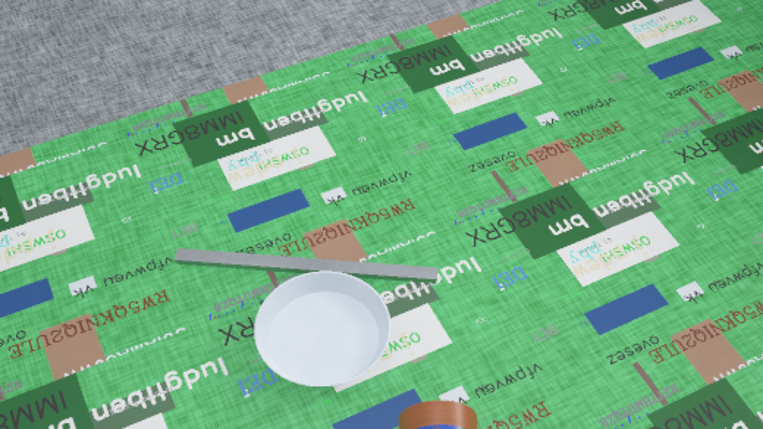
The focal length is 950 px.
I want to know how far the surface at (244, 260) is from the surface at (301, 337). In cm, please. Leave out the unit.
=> 7.2
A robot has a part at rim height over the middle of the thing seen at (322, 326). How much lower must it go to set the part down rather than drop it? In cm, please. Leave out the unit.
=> 1.2
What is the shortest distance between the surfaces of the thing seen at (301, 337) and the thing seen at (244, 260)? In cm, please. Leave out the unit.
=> 1.2
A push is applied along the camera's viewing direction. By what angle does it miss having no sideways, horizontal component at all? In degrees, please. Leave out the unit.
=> 39
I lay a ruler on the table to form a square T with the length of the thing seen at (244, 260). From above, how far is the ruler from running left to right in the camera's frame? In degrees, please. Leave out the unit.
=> 85
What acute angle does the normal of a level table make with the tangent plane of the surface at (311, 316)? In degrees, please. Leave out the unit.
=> 90
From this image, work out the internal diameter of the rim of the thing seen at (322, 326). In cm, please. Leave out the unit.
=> 8.2
